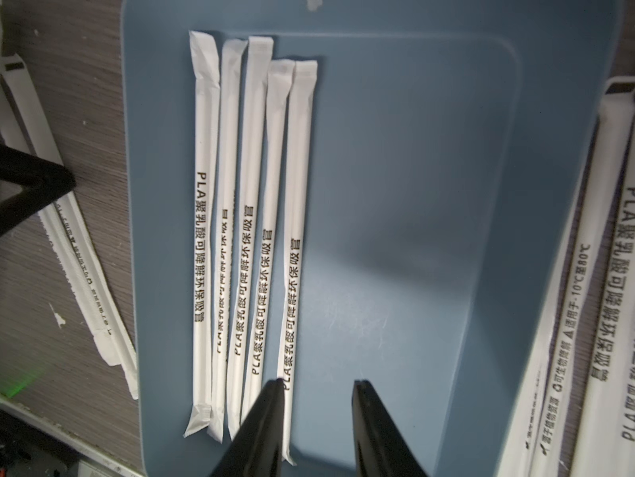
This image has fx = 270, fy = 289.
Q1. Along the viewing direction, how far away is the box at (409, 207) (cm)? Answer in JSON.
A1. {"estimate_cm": 13.7}

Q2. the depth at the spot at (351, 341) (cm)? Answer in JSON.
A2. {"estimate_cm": 15.9}

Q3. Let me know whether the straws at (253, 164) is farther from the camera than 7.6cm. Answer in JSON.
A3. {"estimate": true}

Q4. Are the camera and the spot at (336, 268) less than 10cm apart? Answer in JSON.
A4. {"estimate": false}

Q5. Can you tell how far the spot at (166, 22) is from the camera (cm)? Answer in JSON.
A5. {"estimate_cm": 12.2}

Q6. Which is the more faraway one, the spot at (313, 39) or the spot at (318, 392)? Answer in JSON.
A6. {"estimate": "spot at (318, 392)"}

